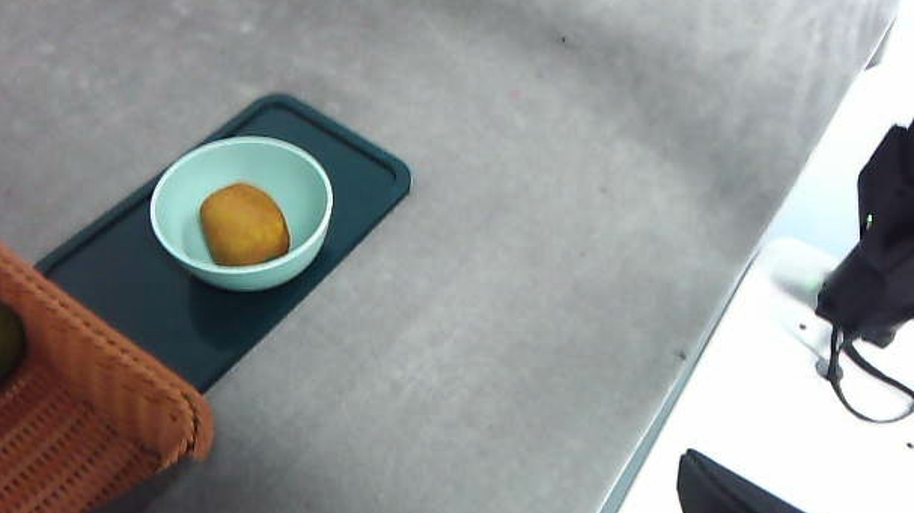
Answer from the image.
> Suppose the yellow-brown fruit moved straight down the image without any sideways drift. Would it end up in the left half of the frame? Format: JSON
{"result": "yes"}
> For someone looking through this camera's viewfinder, is the yellow-brown fruit on their right or left? Format: JSON
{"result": "left"}
